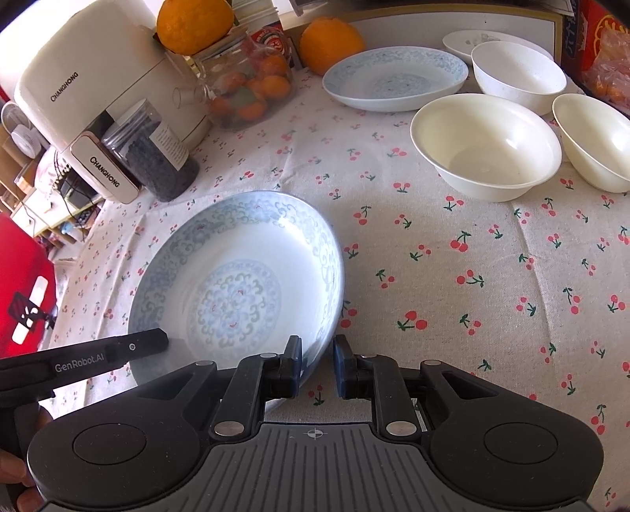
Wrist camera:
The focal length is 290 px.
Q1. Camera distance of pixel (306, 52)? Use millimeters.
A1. Roughly 343 millimeters.

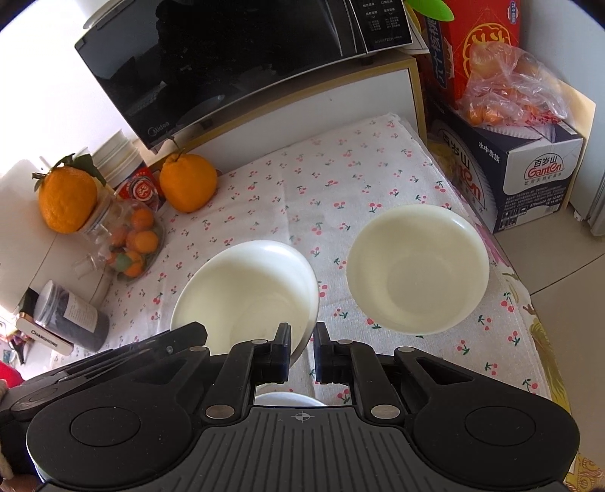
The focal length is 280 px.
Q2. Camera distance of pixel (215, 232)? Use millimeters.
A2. Roughly 394 millimeters.

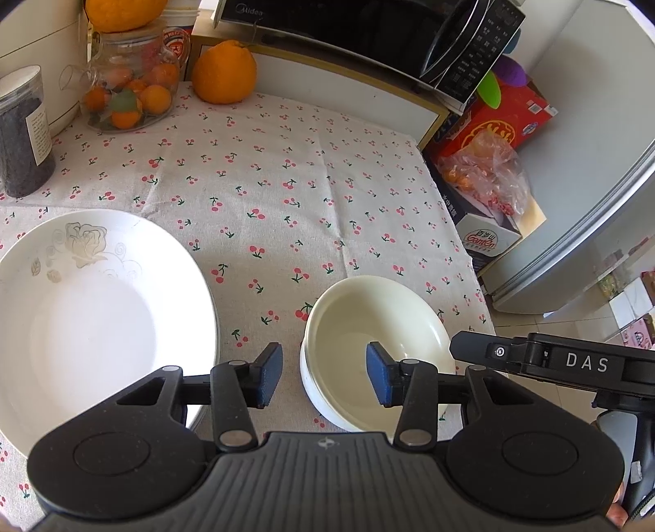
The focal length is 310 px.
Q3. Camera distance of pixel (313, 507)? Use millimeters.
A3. Roughly 41 millimeters.

